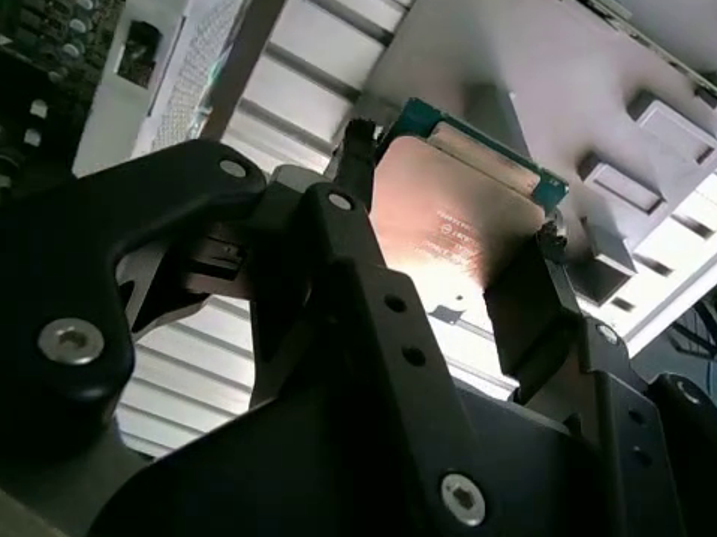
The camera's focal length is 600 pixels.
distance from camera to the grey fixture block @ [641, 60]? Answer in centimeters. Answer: 32.5 cm.
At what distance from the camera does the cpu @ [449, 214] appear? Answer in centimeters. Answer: 14.5 cm.
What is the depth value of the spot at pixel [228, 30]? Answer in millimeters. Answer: 279 mm.
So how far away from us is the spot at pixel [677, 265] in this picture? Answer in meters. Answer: 0.417 m.
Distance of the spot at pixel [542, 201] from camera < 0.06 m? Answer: No.
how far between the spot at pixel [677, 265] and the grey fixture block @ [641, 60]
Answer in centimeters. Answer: 16.5 cm.
